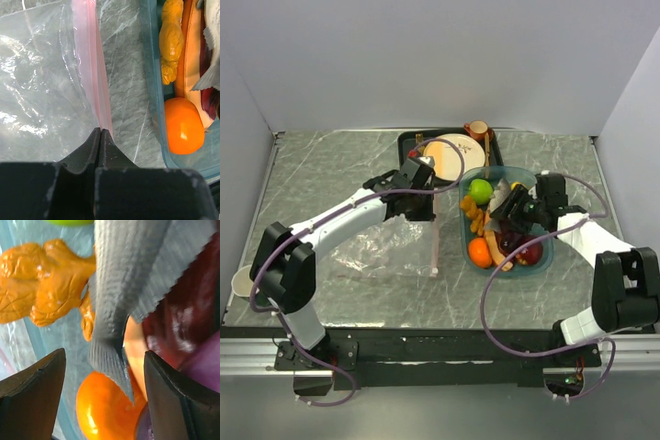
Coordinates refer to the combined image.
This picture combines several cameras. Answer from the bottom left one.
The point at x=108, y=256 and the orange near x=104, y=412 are thirteen centimetres apart.
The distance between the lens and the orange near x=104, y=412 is twenty centimetres.
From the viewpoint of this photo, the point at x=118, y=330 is fifteen centimetres away.
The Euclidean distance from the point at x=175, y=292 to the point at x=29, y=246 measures twelve centimetres.
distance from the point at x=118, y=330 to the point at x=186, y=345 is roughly five centimetres
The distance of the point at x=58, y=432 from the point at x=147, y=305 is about forty-three centimetres.
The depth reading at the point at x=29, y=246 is eighteen centimetres.
